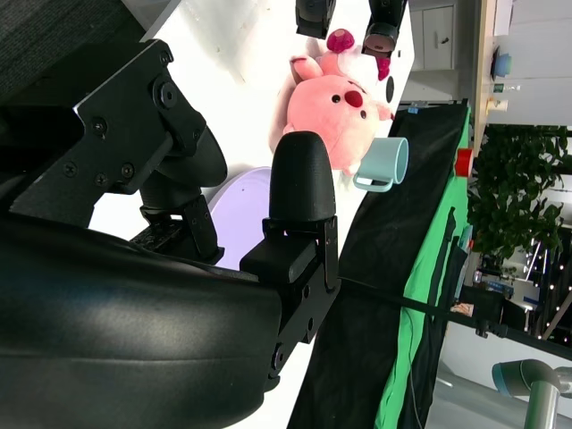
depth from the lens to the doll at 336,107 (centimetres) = 43.1
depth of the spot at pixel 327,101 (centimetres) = 43.3
